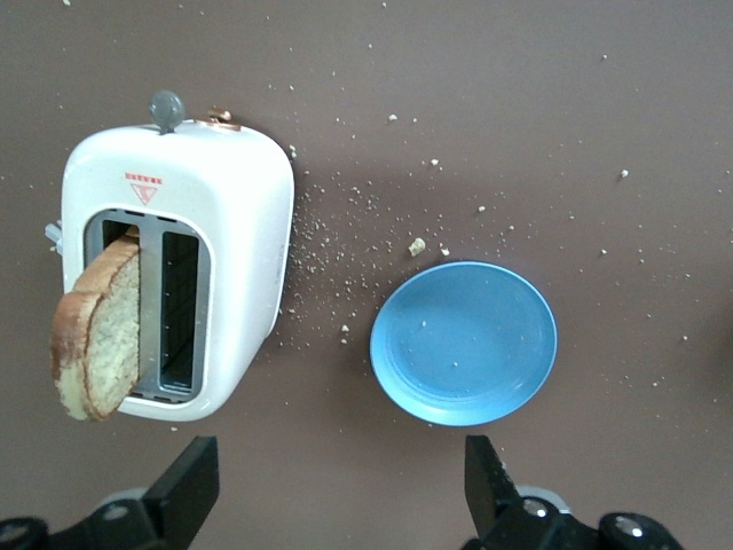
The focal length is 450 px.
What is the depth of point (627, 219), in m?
0.443
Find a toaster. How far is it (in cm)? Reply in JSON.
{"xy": [204, 191], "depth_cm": 28.5}
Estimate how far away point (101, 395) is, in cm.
28.2
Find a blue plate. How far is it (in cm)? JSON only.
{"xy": [464, 344], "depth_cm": 49.1}
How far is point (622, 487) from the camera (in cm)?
56.2
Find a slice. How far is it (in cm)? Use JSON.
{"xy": [95, 332], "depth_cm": 26.4}
